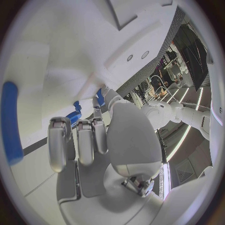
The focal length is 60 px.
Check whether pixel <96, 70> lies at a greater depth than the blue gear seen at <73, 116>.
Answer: No
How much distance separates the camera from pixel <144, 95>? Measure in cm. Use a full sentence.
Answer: Pixel <144, 95> has a depth from the camera of 68.3 cm.
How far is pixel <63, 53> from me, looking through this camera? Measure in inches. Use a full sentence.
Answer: Pixel <63, 53> has a depth from the camera of 1.5 in.
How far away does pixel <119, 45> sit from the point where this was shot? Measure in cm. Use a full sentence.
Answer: In this image, the depth of pixel <119, 45> is roughly 6.7 cm.
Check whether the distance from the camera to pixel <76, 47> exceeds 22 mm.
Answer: Yes
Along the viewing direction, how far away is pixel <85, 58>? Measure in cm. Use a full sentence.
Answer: Looking through the camera, pixel <85, 58> is about 5.9 cm away.
